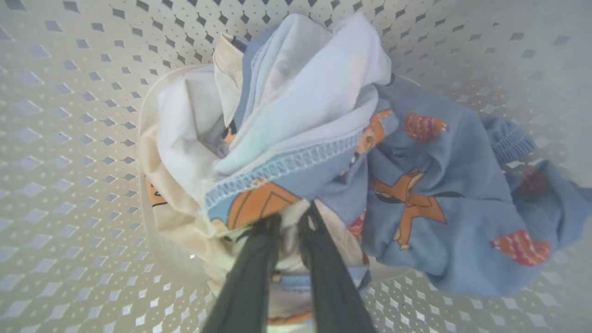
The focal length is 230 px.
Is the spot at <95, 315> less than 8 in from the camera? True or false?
True
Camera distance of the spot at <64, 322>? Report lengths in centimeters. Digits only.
9.3
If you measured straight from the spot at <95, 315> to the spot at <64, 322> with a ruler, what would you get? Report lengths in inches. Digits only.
0.6
